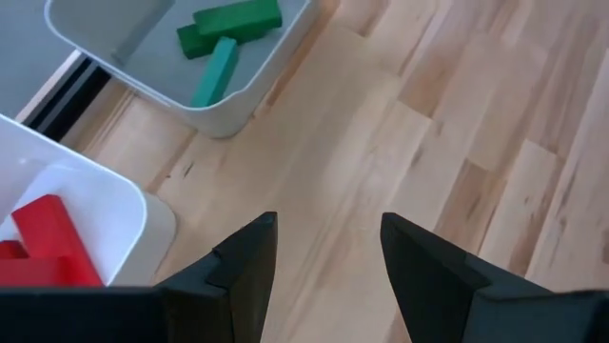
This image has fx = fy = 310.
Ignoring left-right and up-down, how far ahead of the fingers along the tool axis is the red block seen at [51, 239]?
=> Roughly 4.0 in.
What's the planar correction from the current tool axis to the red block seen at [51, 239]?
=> To line the gripper up with the red block seen at [51, 239] in its own frame, it should move 8.0 in to the left and 2.7 in down.
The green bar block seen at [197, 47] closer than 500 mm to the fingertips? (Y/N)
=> Y
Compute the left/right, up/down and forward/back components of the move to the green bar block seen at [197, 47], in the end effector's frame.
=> It's 4.3 in to the left, 2.7 in up and 7.9 in forward.
